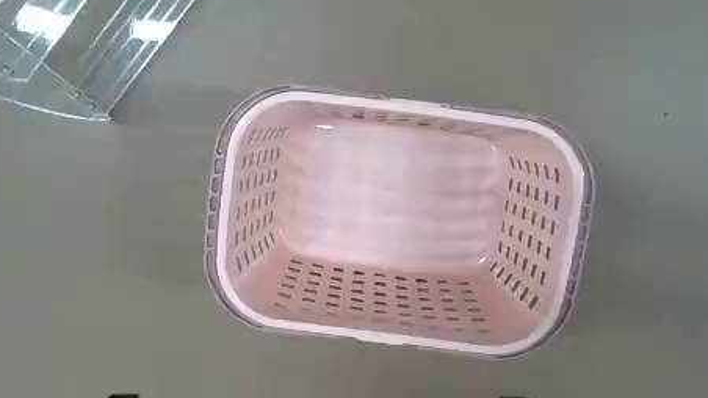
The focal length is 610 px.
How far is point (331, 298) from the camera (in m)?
0.564
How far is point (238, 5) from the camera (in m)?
0.625
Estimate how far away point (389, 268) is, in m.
0.655
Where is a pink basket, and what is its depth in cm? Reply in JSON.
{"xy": [375, 220], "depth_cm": 65.3}
